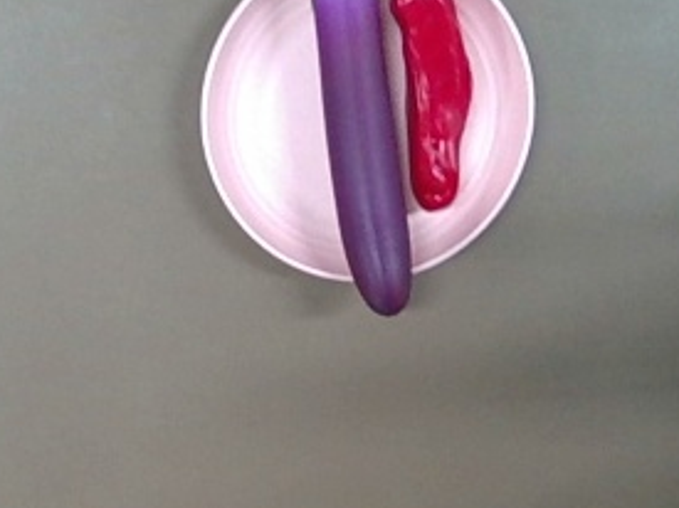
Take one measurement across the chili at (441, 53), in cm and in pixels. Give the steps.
Physical size ≈ 3.5 cm
Endpoints: (404, 58), (465, 50)
Size in pixels = √((465 - 404)² + (58 - 50)²) = 62 px
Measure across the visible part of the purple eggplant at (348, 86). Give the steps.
Physical size ≈ 3.5 cm
Endpoints: (323, 90), (386, 82)
Size in pixels = √((386 - 323)² + (90 - 82)²) = 64 px
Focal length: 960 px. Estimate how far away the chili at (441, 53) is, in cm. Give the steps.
Depth = focal length × physical size / size in pixels = 960 × 3.5 / 62 = 54.2 cm
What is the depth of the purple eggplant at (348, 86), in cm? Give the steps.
Depth = focal length × physical size / size in pixels = 960 × 3.5 / 64 = 52.5 cm
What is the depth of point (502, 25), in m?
0.556
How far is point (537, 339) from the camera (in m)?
0.628
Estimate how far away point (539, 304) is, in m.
0.622
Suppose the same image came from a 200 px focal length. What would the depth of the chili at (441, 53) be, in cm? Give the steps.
Depth = focal length × physical size / size in pixels = 200 × 3.5 / 62 = 11.3 cm
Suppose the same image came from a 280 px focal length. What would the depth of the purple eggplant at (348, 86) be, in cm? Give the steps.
Depth = focal length × physical size / size in pixels = 280 × 3.5 / 64 = 15.3 cm
